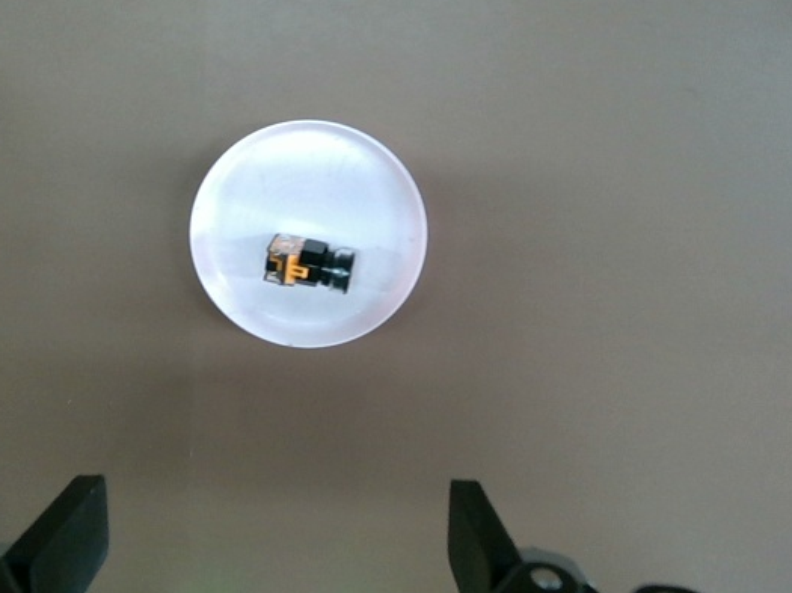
How do I reposition the tool tip sideways and up or down so it's aimed at the small white plate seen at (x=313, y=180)? Answer in a sentence. Answer: Adjust 0.7 cm right and 10.5 cm up.
